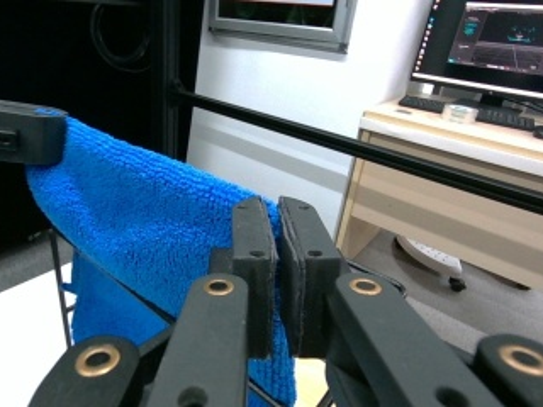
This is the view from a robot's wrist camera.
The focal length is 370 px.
(1) Which is farther from the spot the photo was taken from, point (299, 178) or the towel at (136, 223)?
Solution: point (299, 178)
(2) Estimate the extra distance from the camera to point (297, 180) compared with point (102, 22). Report lengths in meters. Digits only.
Solution: 0.28
(3) Point (396, 278) and point (426, 241): which is further from the camera?
Solution: point (396, 278)
(4) how far away is point (258, 189) from the camera in this shot
Report lengths in meters. Digits only.
Solution: 1.69
(5) the camera and point (413, 80) less than 2m apart? Answer yes or no.
Solution: yes
(6) What distance separates point (299, 178) from the towel at (136, 223) (meters)? Digits only.
Solution: 1.41
